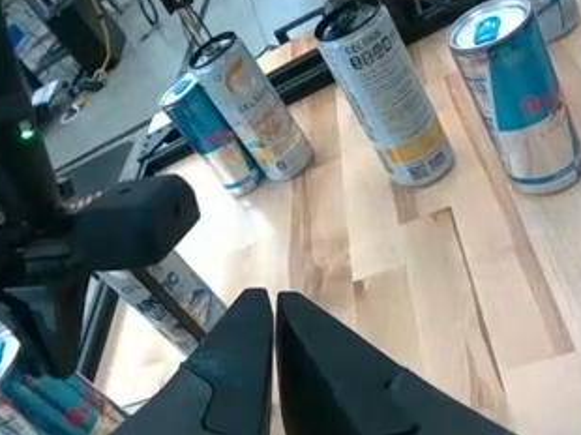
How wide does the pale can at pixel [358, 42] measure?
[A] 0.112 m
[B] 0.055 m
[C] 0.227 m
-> B
